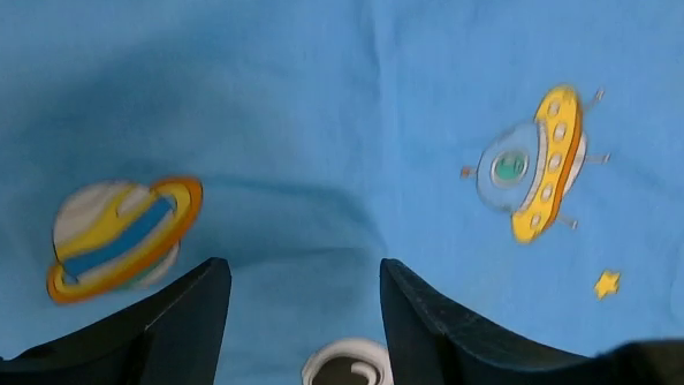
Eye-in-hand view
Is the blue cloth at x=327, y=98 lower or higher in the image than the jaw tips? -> Higher
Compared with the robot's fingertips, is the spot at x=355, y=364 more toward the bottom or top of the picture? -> Bottom
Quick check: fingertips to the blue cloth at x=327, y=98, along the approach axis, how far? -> Roughly 38 millimeters
